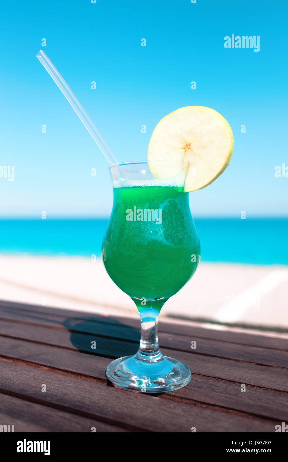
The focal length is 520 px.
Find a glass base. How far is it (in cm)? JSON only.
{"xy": [148, 374], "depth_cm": 39.2}
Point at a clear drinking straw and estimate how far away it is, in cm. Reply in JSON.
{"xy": [76, 106], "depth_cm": 47.2}
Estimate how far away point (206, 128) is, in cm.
43.2
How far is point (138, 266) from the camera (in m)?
0.397
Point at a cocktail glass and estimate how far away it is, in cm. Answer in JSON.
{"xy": [150, 262], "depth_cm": 39.5}
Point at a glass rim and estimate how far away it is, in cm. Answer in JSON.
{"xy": [141, 162], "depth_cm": 40.8}
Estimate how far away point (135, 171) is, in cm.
41.1
